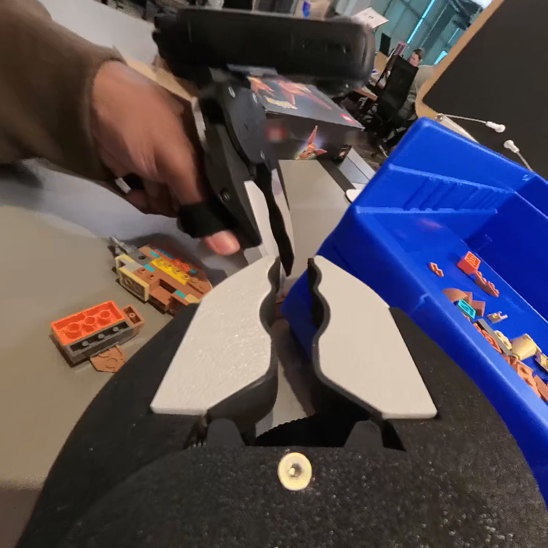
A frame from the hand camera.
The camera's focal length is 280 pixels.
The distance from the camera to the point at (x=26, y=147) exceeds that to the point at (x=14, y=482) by six centimetres.
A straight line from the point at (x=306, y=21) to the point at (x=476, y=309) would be twenty-four centimetres long.
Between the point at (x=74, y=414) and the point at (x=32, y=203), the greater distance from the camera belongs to the point at (x=32, y=203).
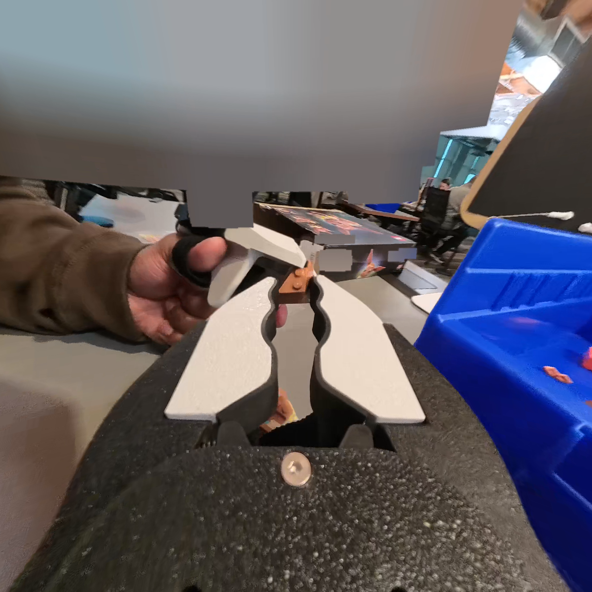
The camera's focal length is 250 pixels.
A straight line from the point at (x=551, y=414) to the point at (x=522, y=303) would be eleven centimetres long.
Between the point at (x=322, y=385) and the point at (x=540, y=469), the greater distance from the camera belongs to the point at (x=540, y=469).
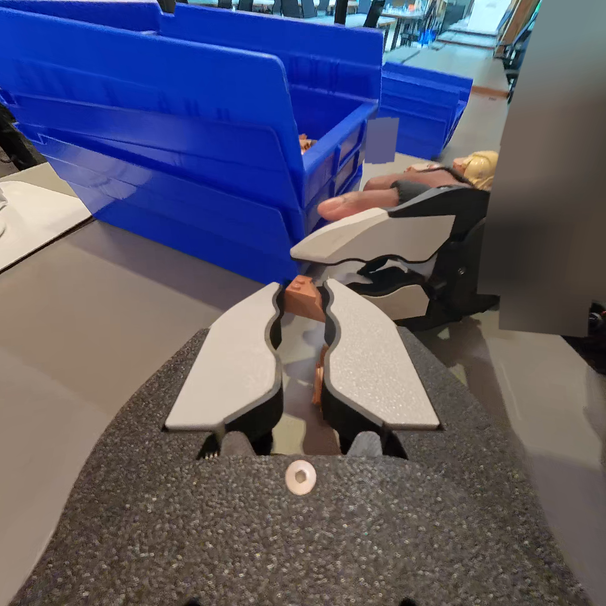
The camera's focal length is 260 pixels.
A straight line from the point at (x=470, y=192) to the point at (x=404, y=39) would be six hundred ninety-six centimetres long.
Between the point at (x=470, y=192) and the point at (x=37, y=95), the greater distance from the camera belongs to the point at (x=37, y=95).
